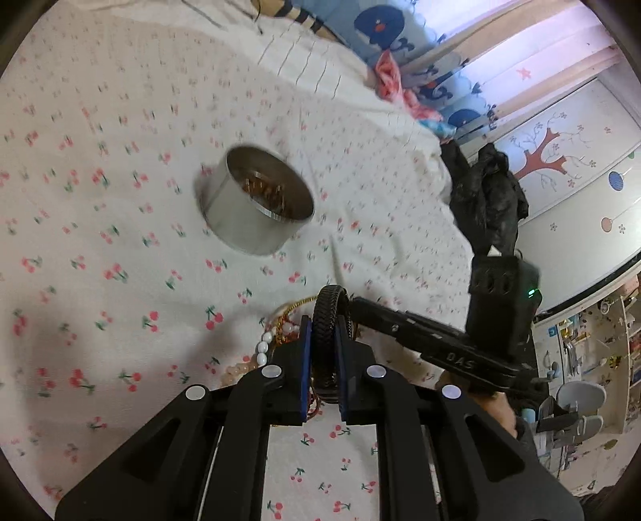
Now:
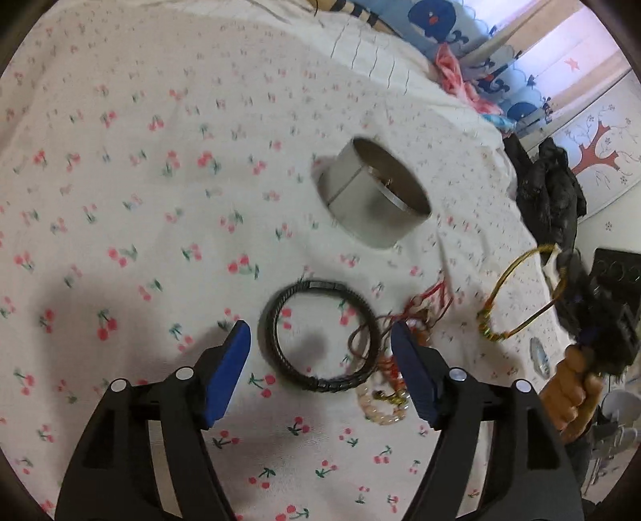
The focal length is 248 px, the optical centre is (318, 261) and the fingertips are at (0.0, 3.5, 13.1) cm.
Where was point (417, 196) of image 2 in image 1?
[303, 201]
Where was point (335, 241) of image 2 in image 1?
[204, 249]
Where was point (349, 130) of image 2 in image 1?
[250, 138]
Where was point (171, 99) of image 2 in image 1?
[81, 118]
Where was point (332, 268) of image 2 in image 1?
[198, 274]
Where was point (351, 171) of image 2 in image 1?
[220, 180]
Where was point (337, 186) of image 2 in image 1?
[211, 196]
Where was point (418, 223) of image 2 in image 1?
[298, 229]
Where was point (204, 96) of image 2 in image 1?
[110, 112]
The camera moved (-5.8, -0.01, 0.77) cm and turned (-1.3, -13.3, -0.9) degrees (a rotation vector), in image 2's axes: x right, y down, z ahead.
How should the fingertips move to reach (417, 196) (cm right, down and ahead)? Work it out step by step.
Same point in image 1: (303, 201)
Lens distortion: too large to triangulate
Depth: about 23.2 cm
Right of the camera: about 10.1 cm
Down from the camera: about -6.7 cm
Offset = (right, down, depth) - fingertips = (10.1, -6.7, 23.2) - (0.0, 3.5, 13.1) = (10.1, -10.2, 10.1) cm
Between the fingers? no
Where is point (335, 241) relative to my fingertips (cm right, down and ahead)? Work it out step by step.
Same point in image 1: (204, 249)
Lens distortion: too large to triangulate
Depth: about 18.3 cm
Right of the camera = (x - centre x) * depth / focal length = (335 - 318) * 18.3 / 248 = 1.3 cm
Down from the camera = (y - centre y) * depth / focal length = (241 - 261) * 18.3 / 248 = -1.5 cm
Offset = (right, down, depth) - fingertips = (1.3, -1.5, 18.3) - (0.0, 3.5, 13.1) = (1.3, -5.0, 5.2) cm
Between the fingers? no
